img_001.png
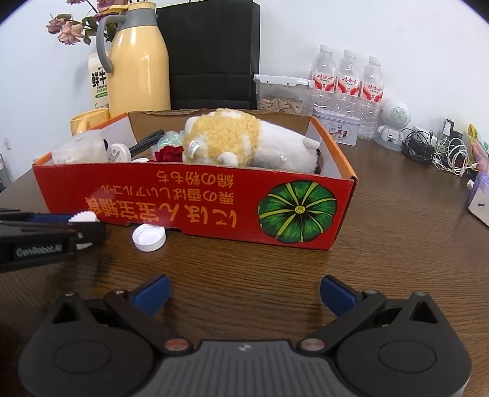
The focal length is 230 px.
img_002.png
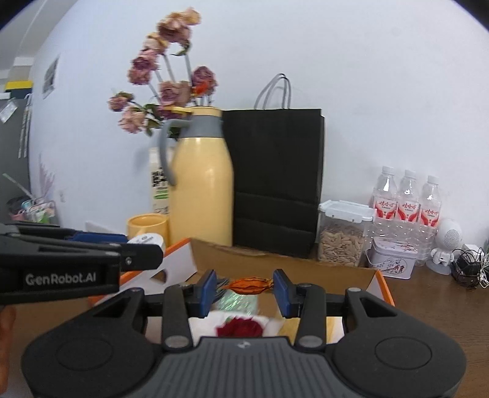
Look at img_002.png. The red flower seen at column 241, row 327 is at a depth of 21.6 cm.
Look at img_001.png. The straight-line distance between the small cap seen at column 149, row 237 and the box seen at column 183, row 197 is 4.9 cm.
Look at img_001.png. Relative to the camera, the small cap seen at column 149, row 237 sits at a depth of 18.5 cm.
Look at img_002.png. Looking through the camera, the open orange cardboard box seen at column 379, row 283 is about 27.5 cm away.
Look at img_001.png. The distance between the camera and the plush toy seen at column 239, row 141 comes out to 17.6 cm.
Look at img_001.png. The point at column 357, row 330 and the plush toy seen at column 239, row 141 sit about 15.1 cm from each other.
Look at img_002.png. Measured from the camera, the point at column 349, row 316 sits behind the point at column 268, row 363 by 2.7 cm.
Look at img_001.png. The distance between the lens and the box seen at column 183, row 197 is 17.6 cm.
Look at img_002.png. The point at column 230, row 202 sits 46.7 cm from the camera.
